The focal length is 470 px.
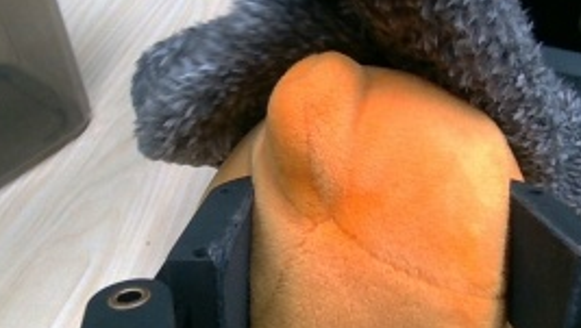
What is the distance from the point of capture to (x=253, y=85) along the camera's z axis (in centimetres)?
12.8

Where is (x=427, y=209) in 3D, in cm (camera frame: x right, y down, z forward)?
(2.4, 0.8, 8.2)

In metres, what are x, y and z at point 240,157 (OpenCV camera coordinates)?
(-0.011, -0.001, 0.110)

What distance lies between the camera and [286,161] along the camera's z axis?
85mm

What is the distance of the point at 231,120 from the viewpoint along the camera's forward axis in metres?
0.133

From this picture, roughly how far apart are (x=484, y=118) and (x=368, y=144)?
0.027m

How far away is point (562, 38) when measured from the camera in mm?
1186

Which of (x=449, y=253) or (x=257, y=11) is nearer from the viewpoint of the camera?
(x=449, y=253)

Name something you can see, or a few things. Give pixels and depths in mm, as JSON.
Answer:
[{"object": "orange plush", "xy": [384, 246], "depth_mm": 81}, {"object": "grey cloth", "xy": [416, 18], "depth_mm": 103}]

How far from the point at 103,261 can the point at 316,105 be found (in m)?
0.188

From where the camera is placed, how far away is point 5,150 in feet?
0.886

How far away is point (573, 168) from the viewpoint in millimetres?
135

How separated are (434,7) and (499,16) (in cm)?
1.5

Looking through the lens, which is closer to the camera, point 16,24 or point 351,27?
point 351,27

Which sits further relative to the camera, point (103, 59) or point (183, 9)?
point (183, 9)

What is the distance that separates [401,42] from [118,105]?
26.0 cm

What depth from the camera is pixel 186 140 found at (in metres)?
0.136

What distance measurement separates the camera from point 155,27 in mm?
388
